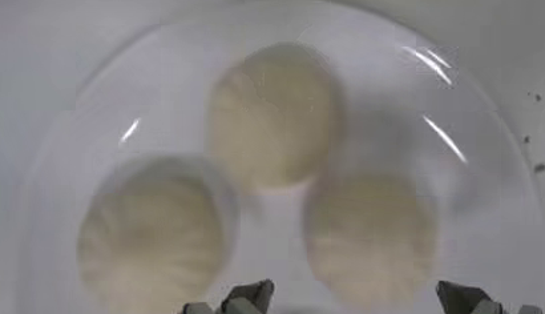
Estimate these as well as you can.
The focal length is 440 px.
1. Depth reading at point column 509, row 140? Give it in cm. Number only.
26.3
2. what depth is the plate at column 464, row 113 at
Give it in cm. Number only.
26.7
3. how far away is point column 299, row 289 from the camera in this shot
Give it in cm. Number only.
27.2
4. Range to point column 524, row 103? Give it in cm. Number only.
27.9
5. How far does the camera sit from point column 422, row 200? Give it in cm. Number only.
27.2
